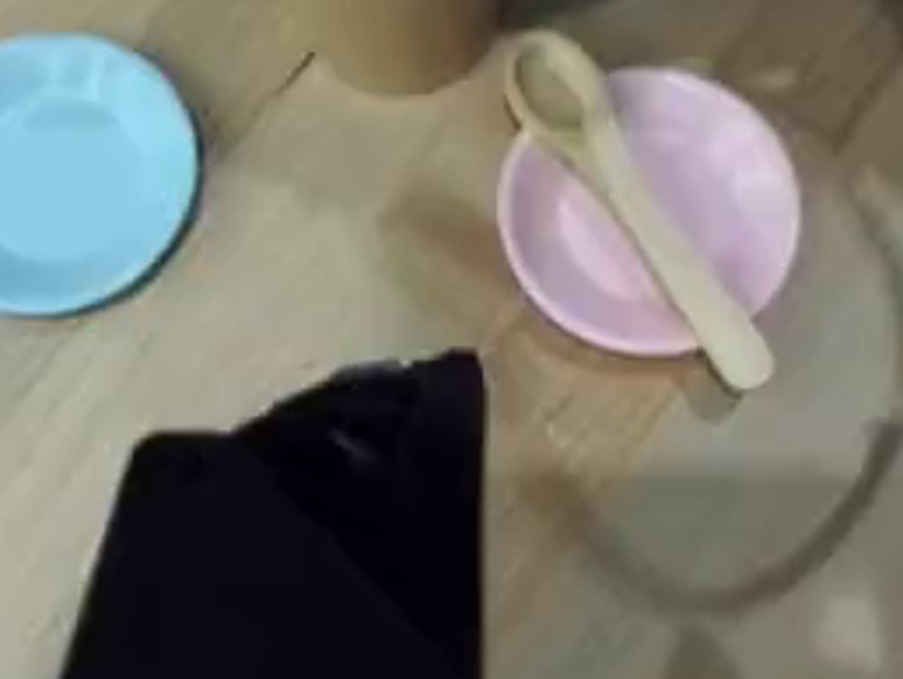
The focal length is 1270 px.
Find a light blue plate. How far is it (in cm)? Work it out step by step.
Location: (50, 162)
Opposite edges: (47, 36), (47, 313)
Apparent size = 313 - 36 = 277 px
True size ≈ 7.7 cm
Distance from the camera = focal length · true size / apparent size = 1270 · 7.7 / 277 = 35.3 cm
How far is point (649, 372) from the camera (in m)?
0.334
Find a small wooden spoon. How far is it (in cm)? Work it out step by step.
Location: (554, 78)
Opposite edges: (518, 41), (772, 366)
Apparent size = √((772 - 518)² + (366 - 41)²) = 412 px
True size ≈ 10.8 cm
Distance from the camera = focal length · true size / apparent size = 1270 · 10.8 / 412 = 33.3 cm
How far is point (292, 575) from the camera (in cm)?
10.7
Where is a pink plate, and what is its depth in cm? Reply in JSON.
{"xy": [701, 138], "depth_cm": 34.3}
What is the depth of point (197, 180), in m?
0.347
